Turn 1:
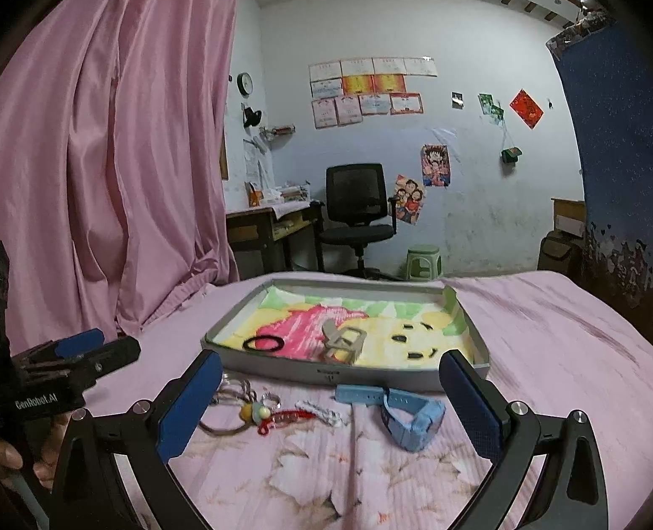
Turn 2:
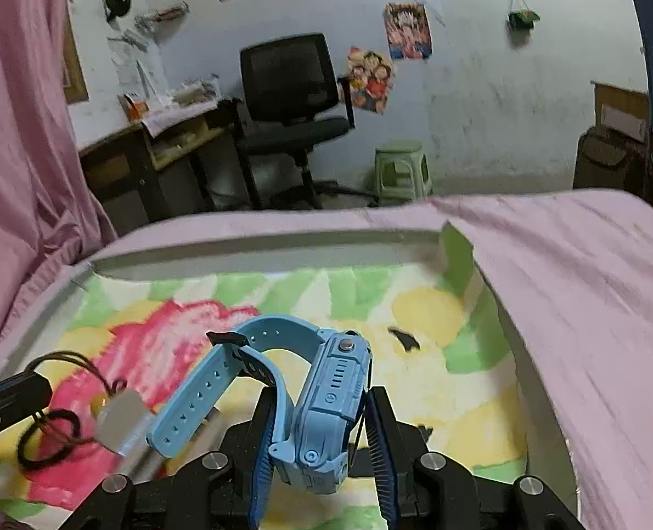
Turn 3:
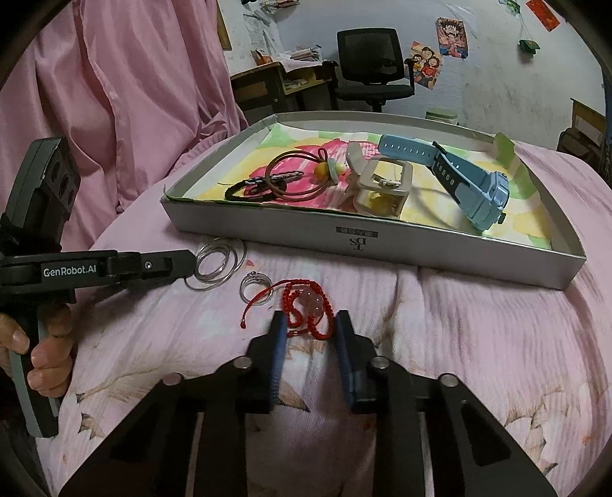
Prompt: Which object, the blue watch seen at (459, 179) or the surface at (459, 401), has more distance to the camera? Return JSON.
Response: {"answer": "blue watch seen at (459, 179)"}

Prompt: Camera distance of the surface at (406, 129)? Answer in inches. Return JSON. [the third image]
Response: {"answer_in": 10.7}

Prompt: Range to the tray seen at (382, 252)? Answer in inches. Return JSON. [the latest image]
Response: {"answer_in": 5.2}

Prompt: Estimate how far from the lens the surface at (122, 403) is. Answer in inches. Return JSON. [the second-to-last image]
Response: {"answer_in": 4.6}

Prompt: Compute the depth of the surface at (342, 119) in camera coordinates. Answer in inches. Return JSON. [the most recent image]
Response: {"answer_in": 11.6}

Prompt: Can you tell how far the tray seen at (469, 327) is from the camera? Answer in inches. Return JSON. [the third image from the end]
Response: {"answer_in": 12.5}

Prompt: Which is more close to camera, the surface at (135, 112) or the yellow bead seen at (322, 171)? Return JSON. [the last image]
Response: {"answer": "yellow bead seen at (322, 171)"}

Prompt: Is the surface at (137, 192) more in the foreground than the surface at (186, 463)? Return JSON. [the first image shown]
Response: {"answer": false}

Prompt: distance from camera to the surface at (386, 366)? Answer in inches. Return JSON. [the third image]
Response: {"answer_in": 2.9}

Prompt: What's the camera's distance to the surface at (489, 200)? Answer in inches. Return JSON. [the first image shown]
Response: {"answer_in": 74.4}

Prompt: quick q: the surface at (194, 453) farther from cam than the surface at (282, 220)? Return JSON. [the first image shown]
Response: {"answer": false}

